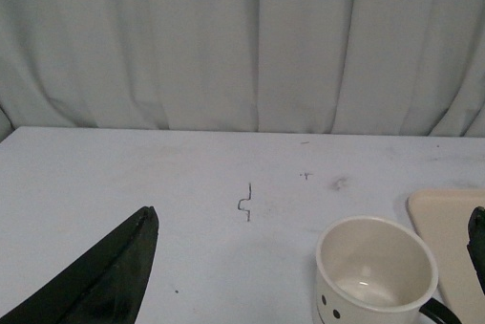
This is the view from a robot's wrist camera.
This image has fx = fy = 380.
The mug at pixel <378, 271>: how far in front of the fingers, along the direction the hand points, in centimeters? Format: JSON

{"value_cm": 17.8}

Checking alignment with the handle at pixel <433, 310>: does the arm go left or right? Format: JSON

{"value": "right"}

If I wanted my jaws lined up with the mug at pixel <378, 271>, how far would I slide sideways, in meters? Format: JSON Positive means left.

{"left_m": -0.098}

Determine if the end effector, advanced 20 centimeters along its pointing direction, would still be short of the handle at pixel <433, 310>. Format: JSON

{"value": false}

